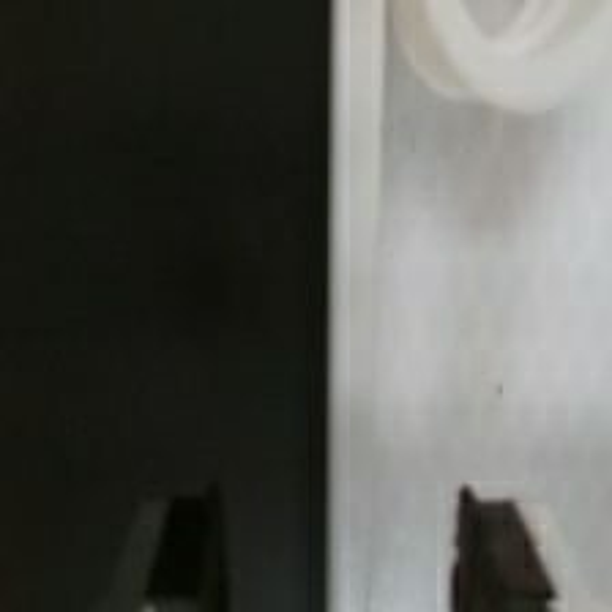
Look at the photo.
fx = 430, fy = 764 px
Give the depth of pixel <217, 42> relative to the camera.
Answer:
0.085 m
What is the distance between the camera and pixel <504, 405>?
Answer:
0.094 m
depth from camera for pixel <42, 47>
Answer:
0.086 m
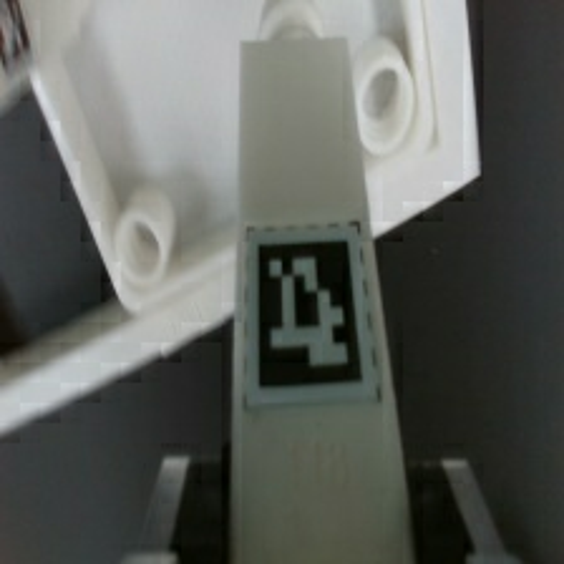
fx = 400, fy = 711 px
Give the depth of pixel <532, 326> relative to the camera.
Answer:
0.308 m
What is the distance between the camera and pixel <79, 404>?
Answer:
0.346 m
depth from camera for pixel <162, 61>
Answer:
0.252 m
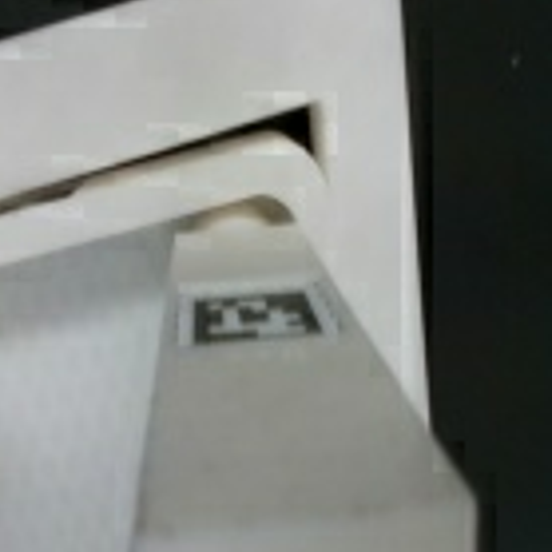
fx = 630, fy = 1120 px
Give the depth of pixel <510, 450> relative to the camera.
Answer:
0.194 m
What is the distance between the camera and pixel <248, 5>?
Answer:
0.150 m
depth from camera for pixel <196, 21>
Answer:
0.149 m
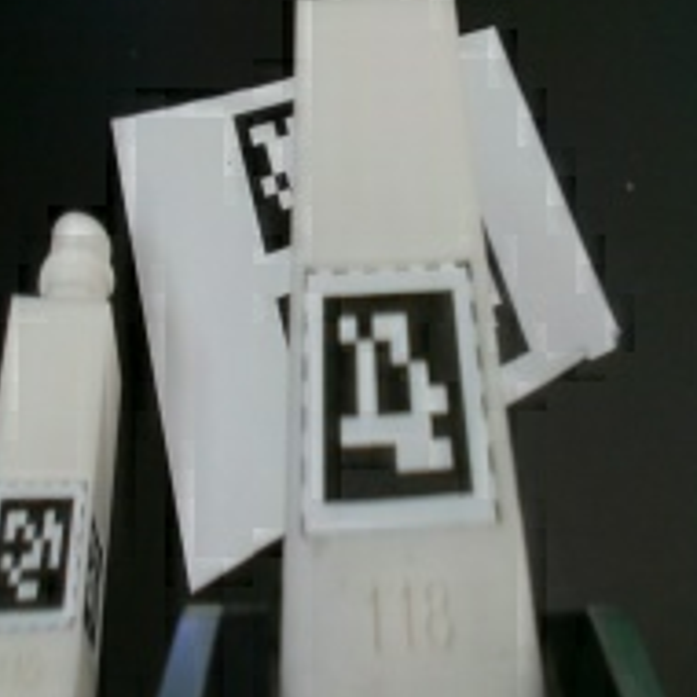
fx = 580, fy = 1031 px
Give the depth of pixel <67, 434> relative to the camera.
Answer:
0.187 m
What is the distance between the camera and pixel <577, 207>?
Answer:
0.305 m
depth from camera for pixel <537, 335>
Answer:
0.272 m
